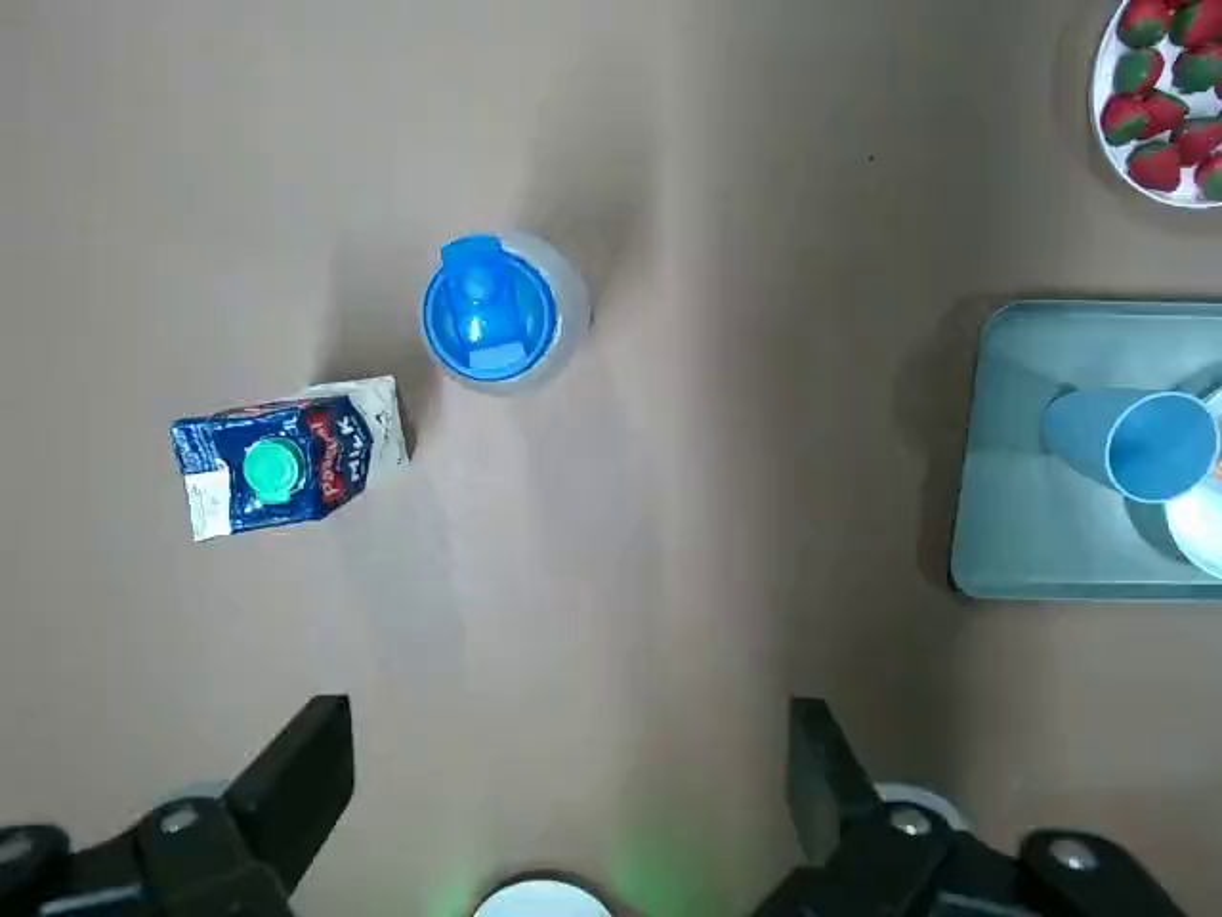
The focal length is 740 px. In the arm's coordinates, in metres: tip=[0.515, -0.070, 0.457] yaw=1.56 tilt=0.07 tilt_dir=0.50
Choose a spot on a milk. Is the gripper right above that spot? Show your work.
Milk: at (287, 467)
Going straight down, the gripper lands at: (593, 424)
Offset right in the image ≈ -0.171 m
Offset up in the image ≈ 0.001 m
Image right, in the arm's axes = (cos(yaw), sin(yaw)) = (cos(1.56), sin(1.56)) = (0.011, 1.000)
Image up, in the arm's axes = (-sin(yaw), cos(yaw)) = (-1.000, 0.011)
Move = offset right × image right + offset up × image up = -0.171 × (0.011, 1.000) + 0.001 × (-1.000, 0.011) = (-0.003, -0.171) m
New position = tip + move = (0.515, -0.070) + (-0.003, -0.171) = (0.512, -0.241) m
Length of the move = √((-0.003)² + (-0.171)²) = 0.171 m
Lined up (within 0.02 m)? 0.171 ≥ 0.02, so no
